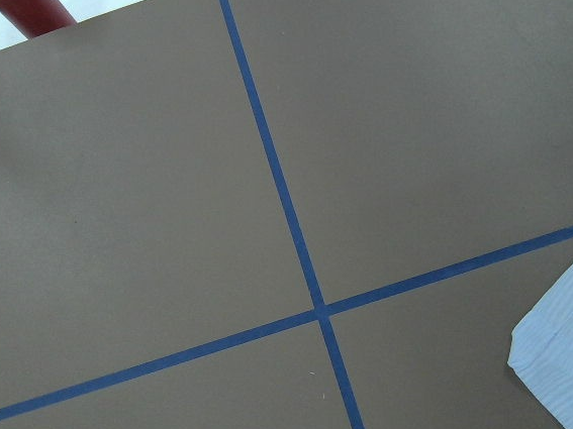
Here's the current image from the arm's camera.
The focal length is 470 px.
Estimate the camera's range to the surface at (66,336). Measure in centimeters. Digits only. 44.6
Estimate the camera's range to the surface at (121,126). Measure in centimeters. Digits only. 50.1
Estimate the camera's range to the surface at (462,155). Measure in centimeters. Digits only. 44.7
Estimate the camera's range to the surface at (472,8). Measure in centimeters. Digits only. 49.0
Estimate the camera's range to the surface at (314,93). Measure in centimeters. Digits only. 48.4
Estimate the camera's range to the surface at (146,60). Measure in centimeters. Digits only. 52.1
